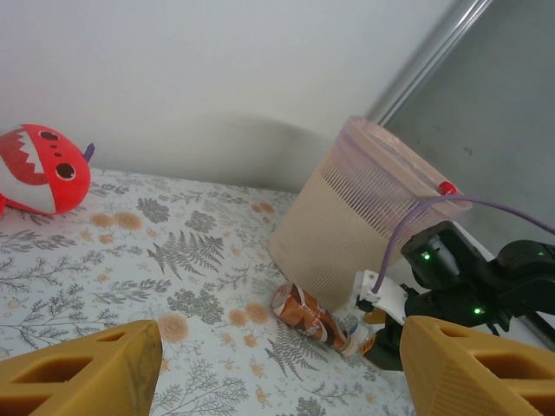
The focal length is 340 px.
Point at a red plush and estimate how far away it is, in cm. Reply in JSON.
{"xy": [45, 172], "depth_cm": 41.2}
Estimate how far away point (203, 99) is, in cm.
66.9
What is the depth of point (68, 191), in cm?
43.1
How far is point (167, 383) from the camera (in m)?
0.385
